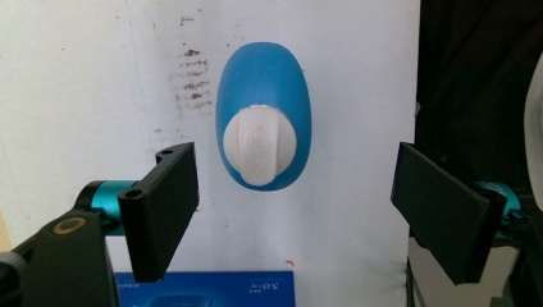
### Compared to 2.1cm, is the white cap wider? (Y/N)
Y

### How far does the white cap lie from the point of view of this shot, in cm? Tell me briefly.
I'd say 11.5cm.

